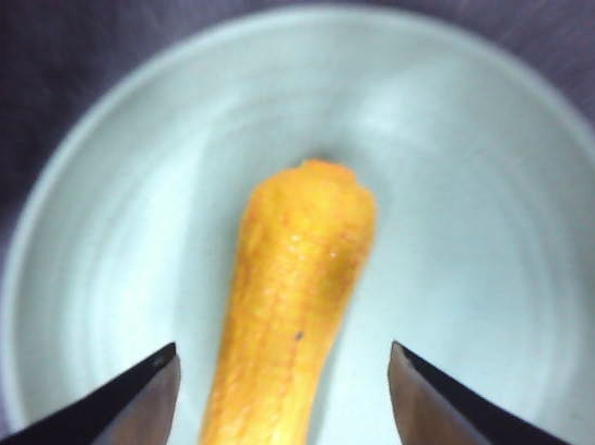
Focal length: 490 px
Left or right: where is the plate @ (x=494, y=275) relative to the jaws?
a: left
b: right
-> b
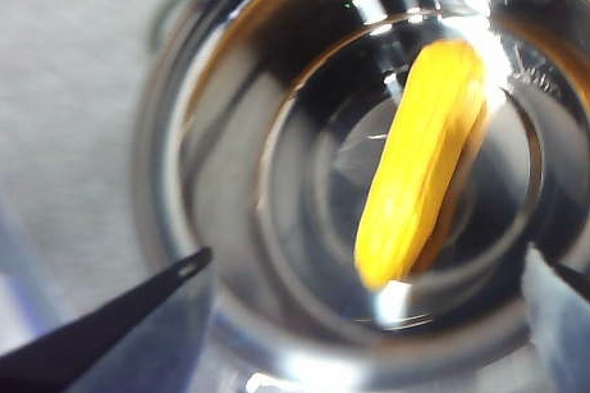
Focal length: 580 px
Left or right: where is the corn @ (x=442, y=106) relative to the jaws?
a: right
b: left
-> a
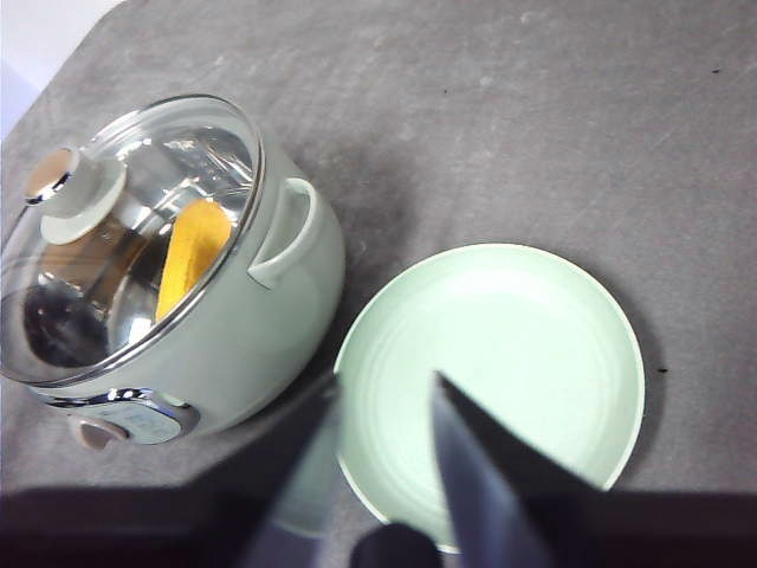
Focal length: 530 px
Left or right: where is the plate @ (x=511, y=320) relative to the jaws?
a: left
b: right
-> b
